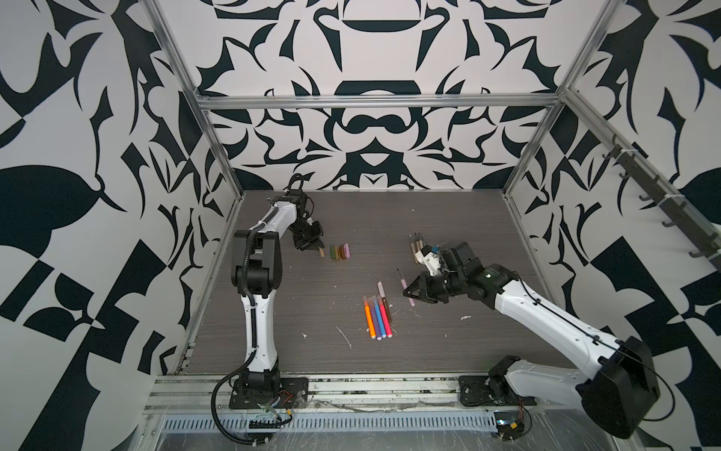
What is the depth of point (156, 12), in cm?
75.2
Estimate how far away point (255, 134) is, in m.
1.063
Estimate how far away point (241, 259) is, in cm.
59.9
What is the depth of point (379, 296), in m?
0.921
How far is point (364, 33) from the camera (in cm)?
81.2
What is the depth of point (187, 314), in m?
0.924
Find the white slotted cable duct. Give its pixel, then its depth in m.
(448, 421), 0.713 m
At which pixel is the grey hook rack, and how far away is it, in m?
(671, 205), 0.596 m
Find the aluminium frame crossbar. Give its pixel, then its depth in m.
(325, 101), 0.972 m
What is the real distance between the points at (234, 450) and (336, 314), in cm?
40.0
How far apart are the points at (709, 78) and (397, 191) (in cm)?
89.4
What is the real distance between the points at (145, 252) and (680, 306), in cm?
125.0
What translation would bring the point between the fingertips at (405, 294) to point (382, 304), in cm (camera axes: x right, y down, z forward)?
-5.5, 6.6, 12.6
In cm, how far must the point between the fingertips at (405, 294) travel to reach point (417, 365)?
21.0
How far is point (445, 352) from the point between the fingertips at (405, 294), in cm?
22.2
